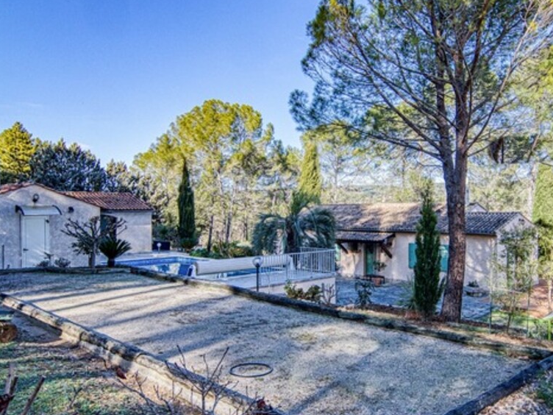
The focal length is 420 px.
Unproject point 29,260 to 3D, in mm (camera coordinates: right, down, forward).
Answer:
(-9230, 2022, 17480)

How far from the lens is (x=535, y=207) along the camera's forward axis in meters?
21.5

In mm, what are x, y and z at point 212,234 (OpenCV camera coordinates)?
(-4519, 2017, 32432)

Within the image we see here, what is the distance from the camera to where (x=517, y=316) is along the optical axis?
12412 mm

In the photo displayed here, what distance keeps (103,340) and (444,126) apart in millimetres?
8426

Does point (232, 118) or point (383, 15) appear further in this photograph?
point (232, 118)

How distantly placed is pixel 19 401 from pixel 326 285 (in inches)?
439

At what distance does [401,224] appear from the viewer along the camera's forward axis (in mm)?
20555

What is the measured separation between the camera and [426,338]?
7.07 m

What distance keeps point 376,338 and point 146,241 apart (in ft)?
61.8

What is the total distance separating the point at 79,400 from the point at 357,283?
11479 millimetres

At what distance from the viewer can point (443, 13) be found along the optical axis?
900cm

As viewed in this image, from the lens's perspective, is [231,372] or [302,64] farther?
[302,64]

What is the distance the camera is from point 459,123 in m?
9.76

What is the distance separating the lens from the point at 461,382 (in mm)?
5030

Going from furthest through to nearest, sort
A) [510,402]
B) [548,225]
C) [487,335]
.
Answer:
1. [548,225]
2. [487,335]
3. [510,402]

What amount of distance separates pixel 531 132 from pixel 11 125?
3710cm

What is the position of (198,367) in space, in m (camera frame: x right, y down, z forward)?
(-0.99, 2.13, 5.76)

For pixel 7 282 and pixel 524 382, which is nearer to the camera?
pixel 524 382

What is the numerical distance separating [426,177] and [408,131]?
691cm

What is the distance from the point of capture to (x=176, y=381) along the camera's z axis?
16.2 ft

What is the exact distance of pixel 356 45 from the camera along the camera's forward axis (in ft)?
32.9

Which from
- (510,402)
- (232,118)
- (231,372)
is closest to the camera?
(510,402)
